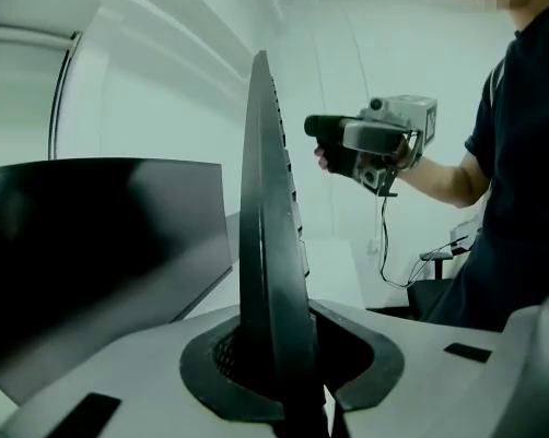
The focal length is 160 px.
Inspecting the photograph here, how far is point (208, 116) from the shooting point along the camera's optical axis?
711 mm

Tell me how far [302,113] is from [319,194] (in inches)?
22.56

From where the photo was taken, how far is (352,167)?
8.67 inches

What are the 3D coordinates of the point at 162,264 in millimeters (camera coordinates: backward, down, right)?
(-303, 94, -232)

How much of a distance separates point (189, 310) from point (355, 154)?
0.486m

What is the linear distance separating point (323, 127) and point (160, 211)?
1.076 ft

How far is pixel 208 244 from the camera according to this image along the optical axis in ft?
1.479

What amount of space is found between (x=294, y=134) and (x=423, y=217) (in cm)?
108.4

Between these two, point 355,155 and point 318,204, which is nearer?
point 355,155

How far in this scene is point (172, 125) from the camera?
542 mm

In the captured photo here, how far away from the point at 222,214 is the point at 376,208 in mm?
969

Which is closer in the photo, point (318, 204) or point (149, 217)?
point (149, 217)

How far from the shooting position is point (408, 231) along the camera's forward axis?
3.187 ft

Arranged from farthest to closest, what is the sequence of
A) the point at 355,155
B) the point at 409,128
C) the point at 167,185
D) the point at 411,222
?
1. the point at 411,222
2. the point at 167,185
3. the point at 355,155
4. the point at 409,128

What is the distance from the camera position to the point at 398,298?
1.107m

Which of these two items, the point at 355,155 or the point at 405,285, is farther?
the point at 405,285

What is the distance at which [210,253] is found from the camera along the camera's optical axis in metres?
0.459

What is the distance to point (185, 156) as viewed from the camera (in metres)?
0.616

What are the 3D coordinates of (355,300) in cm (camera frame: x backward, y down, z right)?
(-47.1, 27.2, 26.5)

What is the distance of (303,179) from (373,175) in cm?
90.0

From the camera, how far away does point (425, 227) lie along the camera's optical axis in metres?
0.922

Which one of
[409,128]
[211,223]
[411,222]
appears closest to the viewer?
[409,128]

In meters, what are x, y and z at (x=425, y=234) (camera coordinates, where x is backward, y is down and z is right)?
(-0.933, 0.111, 1.106)
